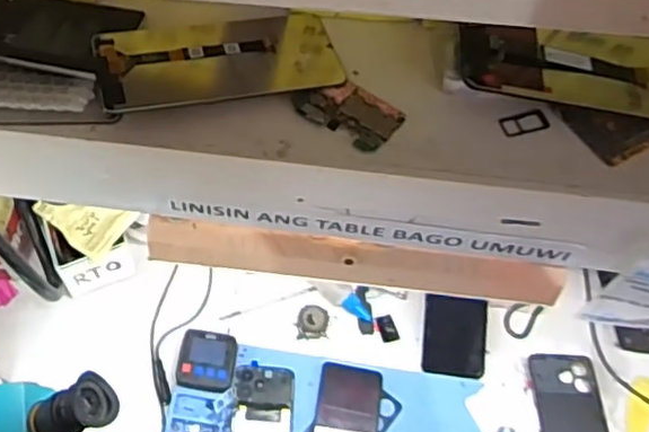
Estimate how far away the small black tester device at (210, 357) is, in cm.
88.4
